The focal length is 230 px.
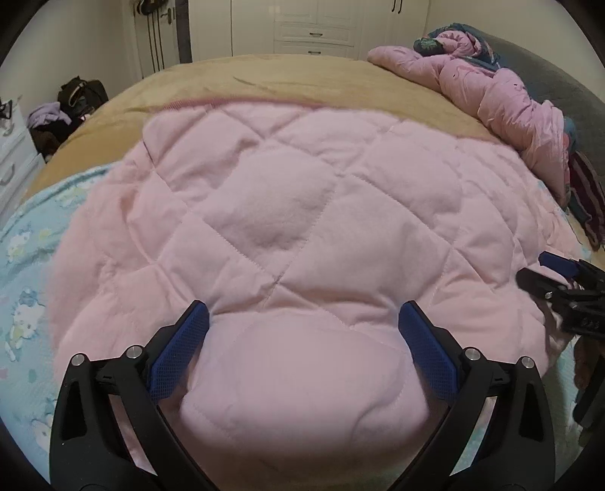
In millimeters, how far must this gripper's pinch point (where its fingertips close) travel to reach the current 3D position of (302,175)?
73

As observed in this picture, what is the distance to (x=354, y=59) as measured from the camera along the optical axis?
1.081 m

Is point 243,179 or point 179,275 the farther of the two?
point 243,179

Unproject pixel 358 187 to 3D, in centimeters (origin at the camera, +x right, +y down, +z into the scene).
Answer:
(3.2, -3.0, 12.7)

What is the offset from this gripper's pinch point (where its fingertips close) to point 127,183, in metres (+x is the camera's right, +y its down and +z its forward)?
(-0.136, -0.080, 0.010)

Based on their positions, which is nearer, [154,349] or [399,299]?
[154,349]

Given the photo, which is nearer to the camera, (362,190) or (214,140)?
(362,190)

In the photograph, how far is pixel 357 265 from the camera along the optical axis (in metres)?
0.107

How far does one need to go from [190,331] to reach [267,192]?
0.081 m

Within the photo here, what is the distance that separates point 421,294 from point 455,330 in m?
0.029

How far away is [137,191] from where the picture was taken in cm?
14.1

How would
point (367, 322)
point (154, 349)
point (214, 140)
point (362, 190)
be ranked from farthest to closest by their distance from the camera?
point (214, 140) → point (362, 190) → point (367, 322) → point (154, 349)

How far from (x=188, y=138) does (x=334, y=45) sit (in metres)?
2.389

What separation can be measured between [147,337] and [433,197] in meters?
0.178

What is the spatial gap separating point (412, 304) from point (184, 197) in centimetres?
14.5

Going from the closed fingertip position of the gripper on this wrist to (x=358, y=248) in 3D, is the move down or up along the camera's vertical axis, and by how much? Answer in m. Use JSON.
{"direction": "up", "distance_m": 0.031}

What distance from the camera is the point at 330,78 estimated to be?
652 millimetres

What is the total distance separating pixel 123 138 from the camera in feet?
1.124

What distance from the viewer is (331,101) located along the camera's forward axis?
0.464m

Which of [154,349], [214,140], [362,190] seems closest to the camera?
[154,349]

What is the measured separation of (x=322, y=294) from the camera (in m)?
0.103

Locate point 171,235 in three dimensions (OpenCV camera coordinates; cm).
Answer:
(-7.7, -0.3, 12.2)

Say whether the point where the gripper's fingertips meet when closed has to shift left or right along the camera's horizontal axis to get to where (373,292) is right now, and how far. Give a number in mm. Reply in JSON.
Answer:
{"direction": "right", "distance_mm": 34}

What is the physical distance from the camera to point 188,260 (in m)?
0.113

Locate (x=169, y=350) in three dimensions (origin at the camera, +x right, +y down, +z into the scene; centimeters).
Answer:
(-4.7, 3.9, 6.6)

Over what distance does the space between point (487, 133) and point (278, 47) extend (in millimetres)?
1990

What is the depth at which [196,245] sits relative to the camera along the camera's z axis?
117 millimetres
